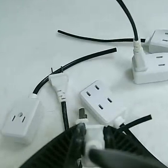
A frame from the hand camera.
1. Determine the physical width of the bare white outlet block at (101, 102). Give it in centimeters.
Something like 3.0 centimeters.
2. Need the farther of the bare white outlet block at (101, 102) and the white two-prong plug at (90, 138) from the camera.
My answer is the bare white outlet block.
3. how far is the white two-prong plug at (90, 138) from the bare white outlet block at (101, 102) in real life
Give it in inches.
Estimated: 4.5 inches.
